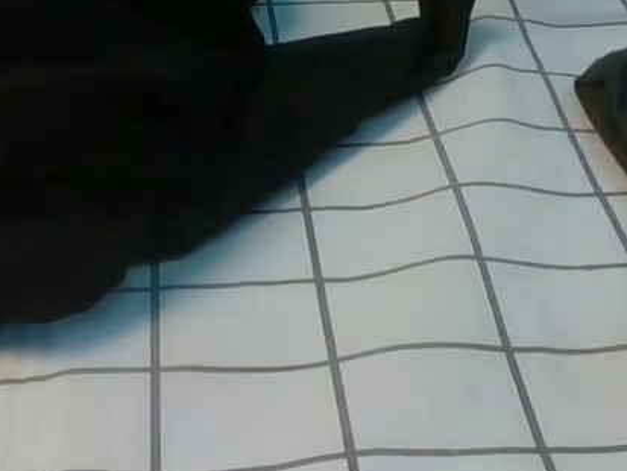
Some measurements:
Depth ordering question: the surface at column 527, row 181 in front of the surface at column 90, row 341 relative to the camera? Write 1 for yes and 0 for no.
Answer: 0
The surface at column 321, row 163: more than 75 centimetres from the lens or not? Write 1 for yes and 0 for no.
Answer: 0
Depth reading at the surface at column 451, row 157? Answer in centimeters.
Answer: Roughly 45.5 centimetres from the viewpoint.
